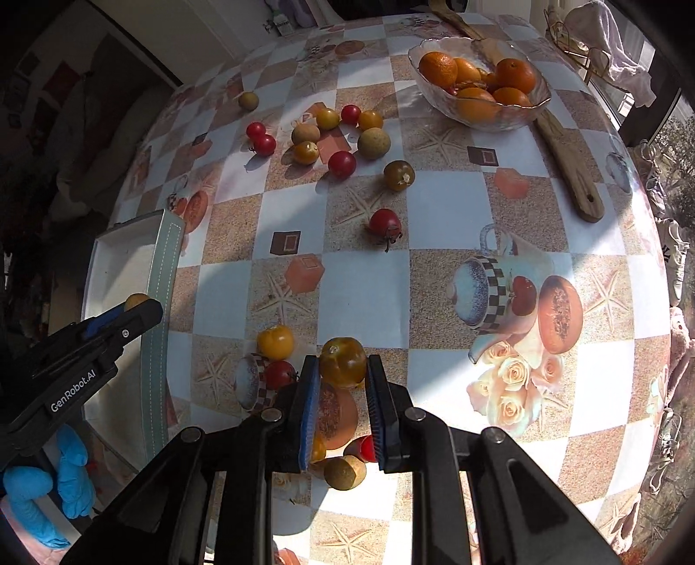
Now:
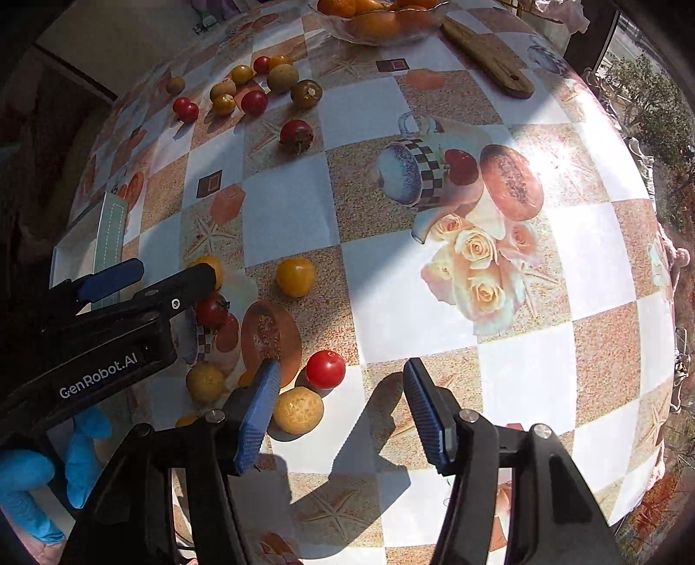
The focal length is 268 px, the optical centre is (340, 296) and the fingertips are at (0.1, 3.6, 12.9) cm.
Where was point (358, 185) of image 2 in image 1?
[434, 297]
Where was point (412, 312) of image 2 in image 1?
[451, 416]
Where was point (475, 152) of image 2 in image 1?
[538, 282]
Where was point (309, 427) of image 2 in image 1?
[353, 485]
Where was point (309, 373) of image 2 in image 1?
[362, 449]
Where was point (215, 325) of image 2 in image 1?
[280, 387]
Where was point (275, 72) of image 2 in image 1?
[367, 136]
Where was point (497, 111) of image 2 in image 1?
[566, 236]
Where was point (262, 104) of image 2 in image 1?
[350, 169]
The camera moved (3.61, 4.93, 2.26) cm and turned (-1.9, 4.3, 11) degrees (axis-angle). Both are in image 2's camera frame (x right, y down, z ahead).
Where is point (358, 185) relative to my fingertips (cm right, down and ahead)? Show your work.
In image 1: (434, 297)
Lens distortion: small
With the camera's turn undone = (434, 297) rotated by (1.9, -4.3, -11) degrees = (410, 273)
Shift in y = 273 - 185 = 88 px
Pixels from centre = 273 - 296 = -23 px
Depth = (focal length * move down - pixels from centre * move ahead) / shift = (268 * 4.93 - (-23) * 2.26) / 88 = (1321.24 - (-51.98)) / 88 = 1373.22 / 88 = 15.6 cm
Right of the camera ≈ 1.1 cm
Down from the camera ≈ -6.9 cm
Offset = (right, down, depth) - fingertips = (1.1, -6.9, 15.6) - (0.1, 3.6, 12.9) = (1.0, -10.5, 2.7) cm
Would the fingertips close on that exact spot? no
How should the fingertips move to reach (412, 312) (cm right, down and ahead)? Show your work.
In image 1: (451, 416)
Lens distortion: too large to triangulate
Depth ≈ 13.3 cm
Right of the camera = (x - centre x) * depth / focal length = (412 - 340) * 13.3 / 268 = 3.6 cm
Down from the camera = (y - centre y) * depth / focal length = (312 - 296) * 13.3 / 268 = 0.8 cm
Offset = (right, down, depth) - fingertips = (3.6, 0.8, 13.3) - (0.1, 3.6, 12.9) = (3.5, -2.8, 0.4) cm
Would the fingertips close on that exact spot? no
